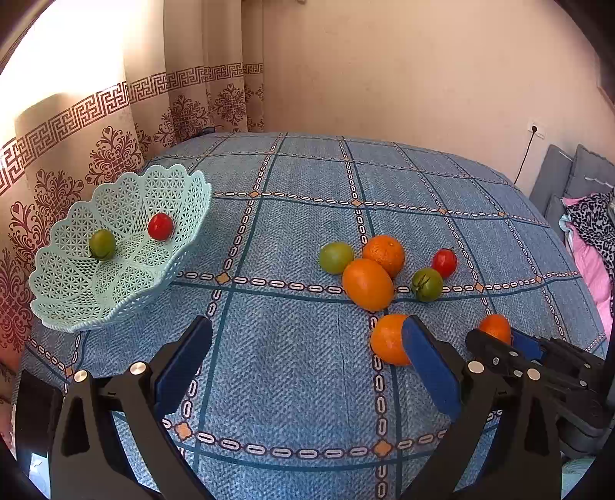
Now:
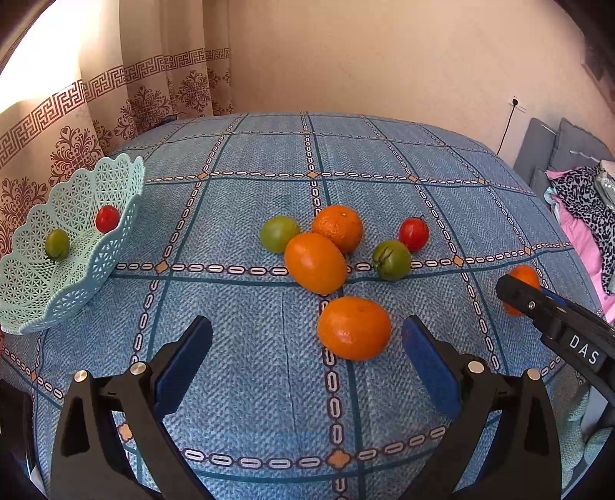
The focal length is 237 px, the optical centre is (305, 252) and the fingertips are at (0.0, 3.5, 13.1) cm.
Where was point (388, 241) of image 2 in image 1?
[424, 268]
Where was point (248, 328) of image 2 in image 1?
[309, 338]
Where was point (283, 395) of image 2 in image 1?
[339, 395]
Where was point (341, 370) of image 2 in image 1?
[386, 374]
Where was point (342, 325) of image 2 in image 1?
[392, 337]
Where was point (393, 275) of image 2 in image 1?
[428, 298]
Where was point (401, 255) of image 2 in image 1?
[435, 282]
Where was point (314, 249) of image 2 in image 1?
[368, 273]
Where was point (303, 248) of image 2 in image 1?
[359, 272]
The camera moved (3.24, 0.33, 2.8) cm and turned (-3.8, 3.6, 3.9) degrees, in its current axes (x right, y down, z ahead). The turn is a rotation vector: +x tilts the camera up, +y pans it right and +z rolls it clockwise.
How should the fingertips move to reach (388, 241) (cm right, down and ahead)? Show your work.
Match in image 1: (424, 268)
Lens distortion: too large to triangulate
Depth ≈ 16.3 cm
Right of the camera ≈ 5.9 cm
Down from the camera ≈ -0.8 cm
From the fingertips = (right, down, depth) − fingertips = (5.9, -0.8, 16.3) − (0.0, 3.5, 13.1) = (5.9, -4.3, 3.2) cm
Is that point where the fingertips would close? no
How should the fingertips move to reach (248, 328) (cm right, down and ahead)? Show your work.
Match in image 1: (309, 338)
Lens distortion: too large to triangulate
Depth ≈ 14.2 cm
Right of the camera ≈ -3.6 cm
Down from the camera ≈ 4.8 cm
From the fingertips = (right, down, depth) − fingertips = (-3.6, 4.8, 14.2) − (0.0, 3.5, 13.1) = (-3.6, 1.3, 1.1) cm
Is that point where the fingertips would close? maybe
